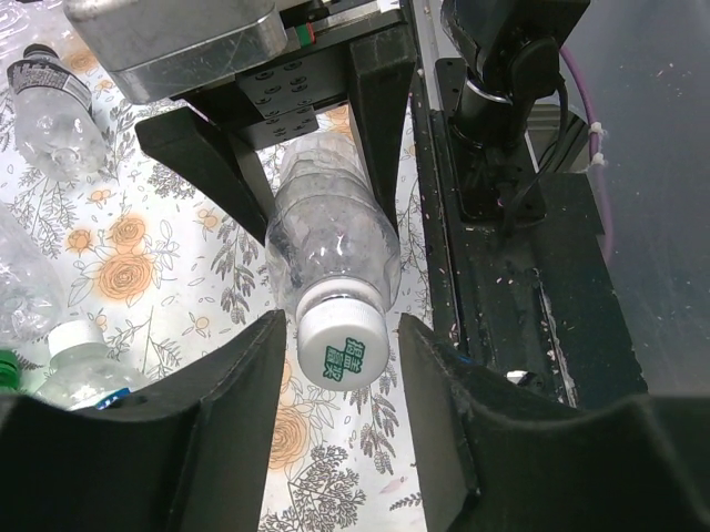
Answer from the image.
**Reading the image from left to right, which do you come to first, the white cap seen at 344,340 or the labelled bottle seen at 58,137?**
the labelled bottle

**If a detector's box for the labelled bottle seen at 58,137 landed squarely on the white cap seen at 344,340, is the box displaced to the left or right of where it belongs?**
right

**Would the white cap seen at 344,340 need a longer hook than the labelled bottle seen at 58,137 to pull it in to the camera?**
no

